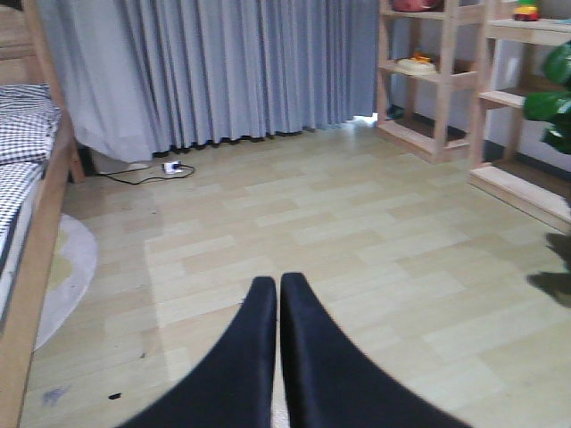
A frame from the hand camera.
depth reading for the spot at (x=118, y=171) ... 270cm
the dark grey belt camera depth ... Not in view
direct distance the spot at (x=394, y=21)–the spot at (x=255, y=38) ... 92cm
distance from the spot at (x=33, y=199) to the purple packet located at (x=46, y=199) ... No purple packet visible
